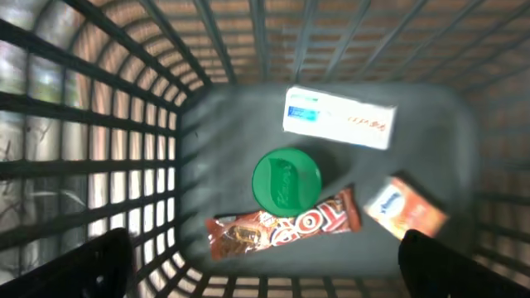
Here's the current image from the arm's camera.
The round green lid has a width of 6.4 cm.
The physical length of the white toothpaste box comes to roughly 13.2 cm.
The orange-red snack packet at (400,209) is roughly 7.5 cm across.
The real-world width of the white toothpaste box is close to 5.2 cm.
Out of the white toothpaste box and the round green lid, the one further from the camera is the white toothpaste box.
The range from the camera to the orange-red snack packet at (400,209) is 30.5 cm.
